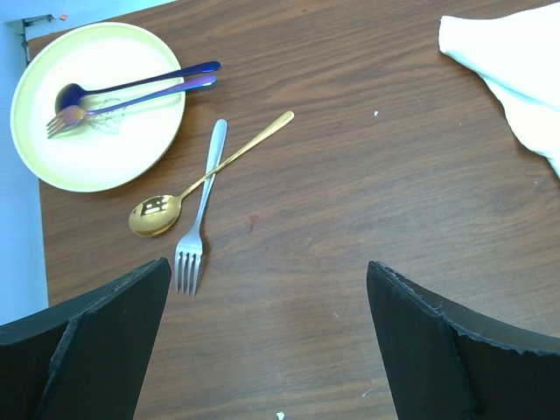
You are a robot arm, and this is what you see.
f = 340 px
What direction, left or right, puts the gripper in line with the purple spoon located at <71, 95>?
left
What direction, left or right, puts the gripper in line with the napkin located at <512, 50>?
right
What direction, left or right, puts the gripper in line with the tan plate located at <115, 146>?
left
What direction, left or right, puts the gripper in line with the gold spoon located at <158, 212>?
left
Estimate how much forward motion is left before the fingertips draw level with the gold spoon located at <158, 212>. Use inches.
roughly 6 inches
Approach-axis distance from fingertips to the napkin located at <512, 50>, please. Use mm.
roughly 294 millimeters
